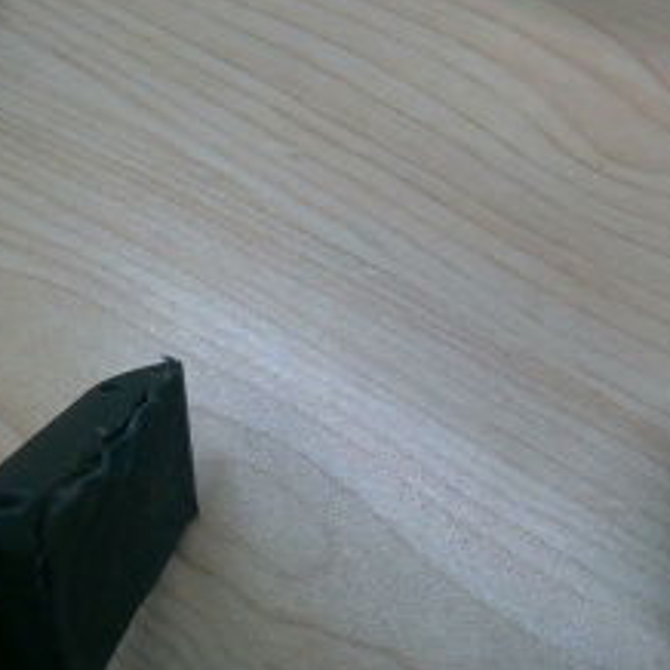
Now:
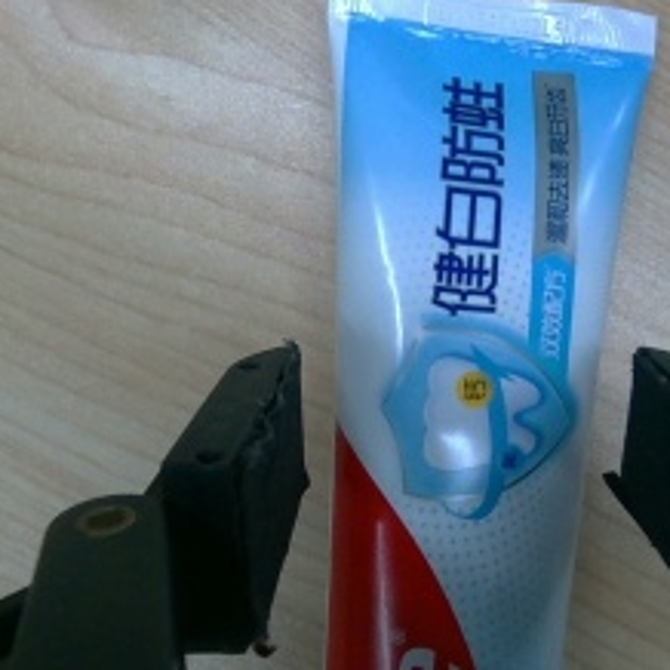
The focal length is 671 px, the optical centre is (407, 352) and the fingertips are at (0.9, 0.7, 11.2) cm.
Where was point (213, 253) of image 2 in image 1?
out of view
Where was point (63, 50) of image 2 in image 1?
[668, 102]
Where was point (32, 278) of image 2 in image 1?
[653, 263]
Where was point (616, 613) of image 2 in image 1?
out of view
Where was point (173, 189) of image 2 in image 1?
out of view
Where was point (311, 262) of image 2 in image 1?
out of view
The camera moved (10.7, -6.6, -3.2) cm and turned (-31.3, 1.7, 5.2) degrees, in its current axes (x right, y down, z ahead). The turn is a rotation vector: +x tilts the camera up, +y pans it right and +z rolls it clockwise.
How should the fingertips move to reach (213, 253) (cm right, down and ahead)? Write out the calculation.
Match in image 1: out of view, so can't triangulate
Depth by eye ≈ 12.6 cm
Right of the camera = (x − centre x) × depth / focal length = (213 − 407) × 12.6 / 671 = -3.6 cm
Down from the camera = (y − centre y) × depth / focal length = (253 − 352) × 12.6 / 671 = -1.9 cm
Offset = (right, down, depth) − fingertips = (-3.6, -1.9, 12.6) − (0.9, 0.7, 11.2) = (-4.5, -2.6, 1.4) cm
Would closing now pinch that exact spot? no
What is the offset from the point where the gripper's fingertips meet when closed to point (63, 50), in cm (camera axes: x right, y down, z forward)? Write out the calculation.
Match in image 1: (668, 102)
Lens distortion: small
With the camera's turn undone = (668, 102) rotated by (31.3, -1.7, -5.2) degrees = (717, -531)
Shift in x = 717 − 63 = 654 px
Pixels from centre = 717 − 407 = 310 px
Depth = (focal length × move right − pixels from centre × move ahead) / shift = (671 × 10.7 − 310 × (-3.2)) / 654 = (7179.7 − (-992)) / 654 = 8171.7 / 654 = 12.5 cm
Right of the camera = (x − centre x) × depth / focal length = (63 − 407) × 12.5 / 671 = -6.4 cm
Down from the camera = (y − centre y) × depth / focal length = (50 − 352) × 12.5 / 671 = -5.6 cm
Offset = (right, down, depth) − fingertips = (-6.4, -5.6, 12.5) − (0.9, 0.7, 11.2) = (-7.3, -6.3, 1.3) cm
Would closing now pinch that exact spot? no
